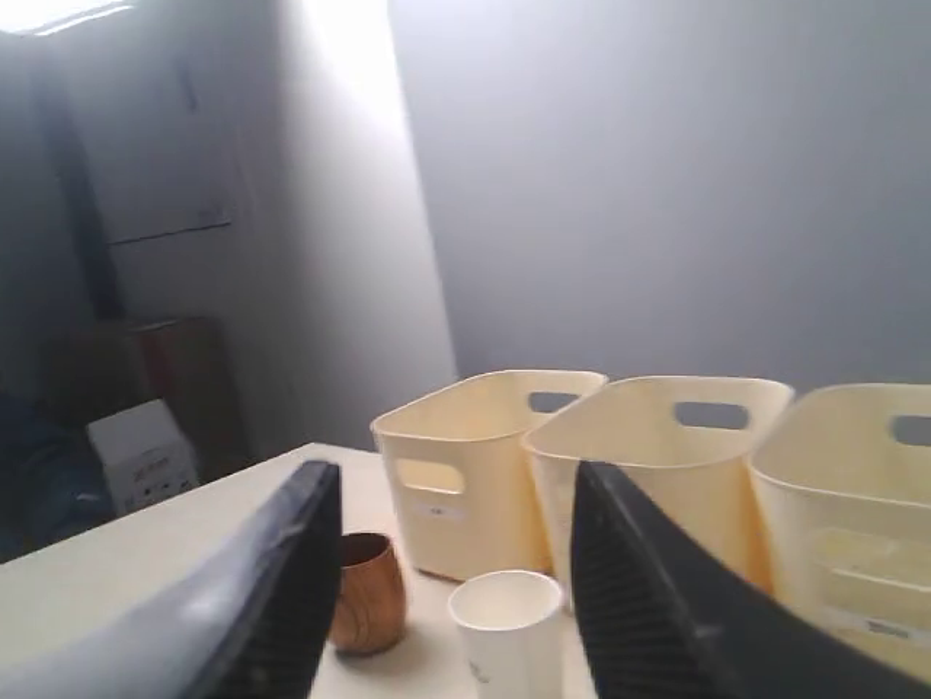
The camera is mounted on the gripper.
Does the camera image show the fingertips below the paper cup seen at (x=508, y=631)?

no

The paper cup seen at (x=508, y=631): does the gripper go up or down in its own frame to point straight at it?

down

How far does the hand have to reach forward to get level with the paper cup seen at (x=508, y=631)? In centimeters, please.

23.6

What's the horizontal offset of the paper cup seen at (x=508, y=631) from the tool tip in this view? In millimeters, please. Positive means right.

30

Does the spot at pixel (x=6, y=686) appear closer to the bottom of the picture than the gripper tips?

yes

